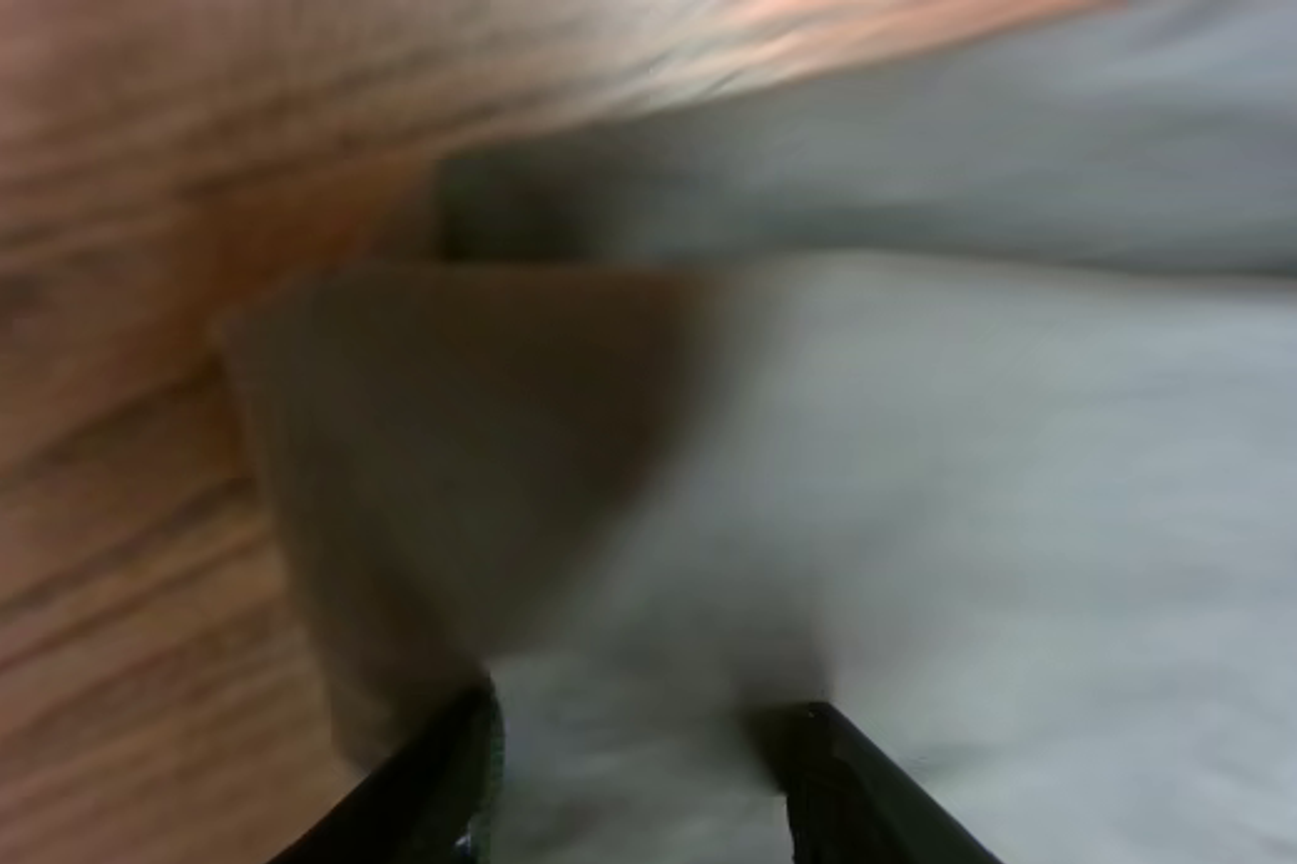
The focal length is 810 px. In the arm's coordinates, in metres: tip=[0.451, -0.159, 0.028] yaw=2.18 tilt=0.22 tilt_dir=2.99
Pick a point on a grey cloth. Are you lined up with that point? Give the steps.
Grey cloth: pixel (994, 499)
Spot straight below the gripper: (621, 626)
Gap right in the picture ≈ 0.058 m
Gap up in the picture ≈ 0.017 m
Picture right, in the arm's axes = (cos(yaw), sin(yaw)) = (cos(2.18), sin(2.18)) = (-0.572, 0.820)
Picture up, in the arm's axes = (-sin(yaw), cos(yaw)) = (-0.820, -0.572)
Move = gap right * picture right + gap up * picture up = 0.058 * (-0.572, 0.820) + 0.017 * (-0.820, -0.572) = (-0.047, 0.038) m
Goal = tip + move = (0.451, -0.159) + (-0.047, 0.038) = (0.404, -0.121) m
Distance to move = sqrt((-0.047)^2 + 0.038^2) = 0.060 m
Lined up (within 0.02 m)? 0.060 >= 0.02, so no
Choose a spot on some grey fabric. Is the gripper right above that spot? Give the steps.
Grey fabric: pixel (1178, 135)
Spot straight below the gripper: (621, 626)
Gap right in the picture ≈ 0.078 m
Gap up in the picture ≈ 0.070 m
Picture right, in the arm's axes = (cos(yaw), sin(yaw)) = (cos(2.18), sin(2.18)) = (-0.572, 0.820)
Picture up, in the arm's axes = (-sin(yaw), cos(yaw)) = (-0.820, -0.572)
Move = gap right * picture right + gap up * picture up = 0.078 * (-0.572, 0.820) + 0.070 * (-0.820, -0.572) = (-0.102, 0.024) m
Goal = tip + move = (0.451, -0.159) + (-0.102, 0.024) = (0.349, -0.135) m
Distance to move = sqrt((-0.102)^2 + 0.024^2) = 0.105 m
Lined up (within 0.02 m)? 0.105 >= 0.02, so no
